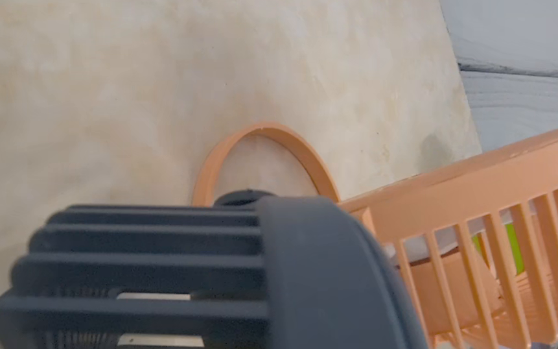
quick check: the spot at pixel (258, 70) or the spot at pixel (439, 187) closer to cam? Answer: spot at pixel (439, 187)
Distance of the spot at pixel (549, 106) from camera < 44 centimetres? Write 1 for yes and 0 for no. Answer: 0
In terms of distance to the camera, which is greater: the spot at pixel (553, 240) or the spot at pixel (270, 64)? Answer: spot at pixel (270, 64)
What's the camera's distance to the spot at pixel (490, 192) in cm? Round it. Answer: 18
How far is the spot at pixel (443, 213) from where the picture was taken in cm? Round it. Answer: 17
